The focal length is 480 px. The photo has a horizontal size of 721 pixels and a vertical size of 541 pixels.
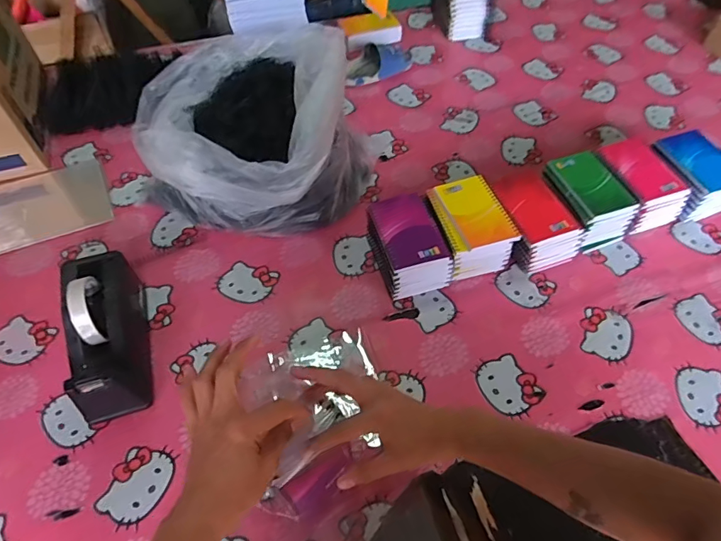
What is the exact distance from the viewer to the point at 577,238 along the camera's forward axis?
715mm

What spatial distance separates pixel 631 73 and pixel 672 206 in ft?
1.58

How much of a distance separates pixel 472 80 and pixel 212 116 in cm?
60.3

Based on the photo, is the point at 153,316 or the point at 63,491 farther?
the point at 153,316

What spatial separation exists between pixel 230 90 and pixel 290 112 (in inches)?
4.58

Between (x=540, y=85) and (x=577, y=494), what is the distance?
0.91m

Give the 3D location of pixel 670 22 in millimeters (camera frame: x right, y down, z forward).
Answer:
(812, -646, 1239)

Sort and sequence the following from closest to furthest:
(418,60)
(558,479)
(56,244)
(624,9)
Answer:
(558,479), (56,244), (418,60), (624,9)

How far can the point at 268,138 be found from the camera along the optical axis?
709 mm

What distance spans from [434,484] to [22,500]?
478mm

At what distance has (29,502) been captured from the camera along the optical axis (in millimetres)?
558

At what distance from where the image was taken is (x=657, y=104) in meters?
1.01

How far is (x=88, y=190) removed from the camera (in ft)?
3.04

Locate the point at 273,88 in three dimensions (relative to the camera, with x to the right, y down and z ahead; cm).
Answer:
(-13.2, -27.8, 74.3)

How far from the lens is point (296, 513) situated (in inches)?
21.20

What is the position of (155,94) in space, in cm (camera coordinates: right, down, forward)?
(-33.2, -28.5, 79.6)

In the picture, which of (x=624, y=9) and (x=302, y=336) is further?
(x=624, y=9)

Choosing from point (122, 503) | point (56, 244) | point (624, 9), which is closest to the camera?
point (122, 503)

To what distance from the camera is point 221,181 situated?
2.276 feet

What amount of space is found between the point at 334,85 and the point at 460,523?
611mm

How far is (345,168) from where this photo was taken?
0.83 metres

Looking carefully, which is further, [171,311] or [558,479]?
[171,311]

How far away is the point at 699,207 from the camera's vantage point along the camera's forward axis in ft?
2.54
